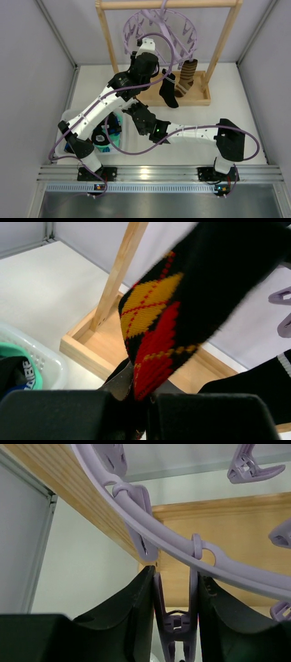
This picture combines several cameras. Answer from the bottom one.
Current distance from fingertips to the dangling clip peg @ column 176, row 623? About 3.0 cm
